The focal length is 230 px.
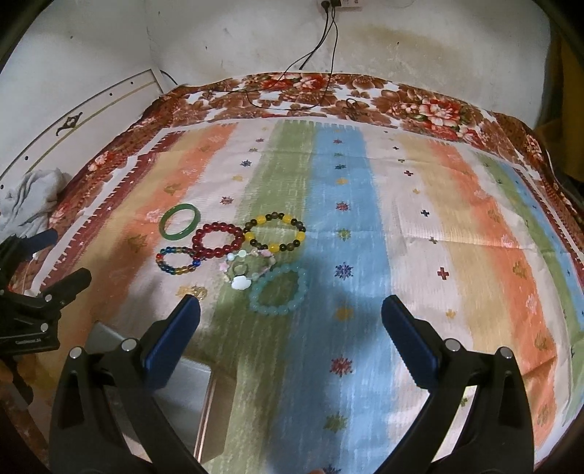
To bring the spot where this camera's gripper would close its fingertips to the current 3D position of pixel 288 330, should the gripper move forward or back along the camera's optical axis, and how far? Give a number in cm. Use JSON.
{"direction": "forward", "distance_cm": 9.2}

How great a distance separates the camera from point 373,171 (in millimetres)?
406

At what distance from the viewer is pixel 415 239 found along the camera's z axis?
291 millimetres

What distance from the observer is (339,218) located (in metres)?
0.327

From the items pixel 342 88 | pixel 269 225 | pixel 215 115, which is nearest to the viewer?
pixel 269 225

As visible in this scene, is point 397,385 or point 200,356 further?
point 200,356

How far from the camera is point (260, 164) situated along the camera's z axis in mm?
435

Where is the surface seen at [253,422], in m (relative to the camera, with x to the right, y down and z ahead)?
(-0.036, 0.174, 0.154)

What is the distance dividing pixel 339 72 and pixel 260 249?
36.01 inches

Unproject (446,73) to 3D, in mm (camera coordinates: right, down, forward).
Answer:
(684, -723, 610)

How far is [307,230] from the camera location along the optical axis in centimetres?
31.5

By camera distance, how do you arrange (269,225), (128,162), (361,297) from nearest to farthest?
(361,297) → (269,225) → (128,162)

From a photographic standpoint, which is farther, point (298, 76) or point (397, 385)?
point (298, 76)

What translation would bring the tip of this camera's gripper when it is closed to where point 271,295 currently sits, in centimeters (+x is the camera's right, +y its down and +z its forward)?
(-2.5, 3.1, 12.1)

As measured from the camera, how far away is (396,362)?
185mm

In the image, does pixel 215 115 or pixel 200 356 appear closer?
pixel 200 356

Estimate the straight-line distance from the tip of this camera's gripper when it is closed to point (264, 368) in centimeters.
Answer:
11.8

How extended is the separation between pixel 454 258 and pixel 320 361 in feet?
0.791

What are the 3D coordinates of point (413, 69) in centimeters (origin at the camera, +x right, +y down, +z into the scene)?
(52.6, -72.5, 66.0)

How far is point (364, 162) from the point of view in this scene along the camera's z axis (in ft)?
1.409

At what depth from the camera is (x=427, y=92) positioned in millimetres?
647

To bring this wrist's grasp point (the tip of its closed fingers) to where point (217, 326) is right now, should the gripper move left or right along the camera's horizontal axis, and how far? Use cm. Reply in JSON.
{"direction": "left", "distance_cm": 8.3}

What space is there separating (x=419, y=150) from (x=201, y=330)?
596 millimetres

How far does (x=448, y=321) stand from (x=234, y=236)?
304 mm

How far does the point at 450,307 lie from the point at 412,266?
7.7cm

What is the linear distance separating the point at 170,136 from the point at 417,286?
746 millimetres

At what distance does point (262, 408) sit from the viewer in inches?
6.43
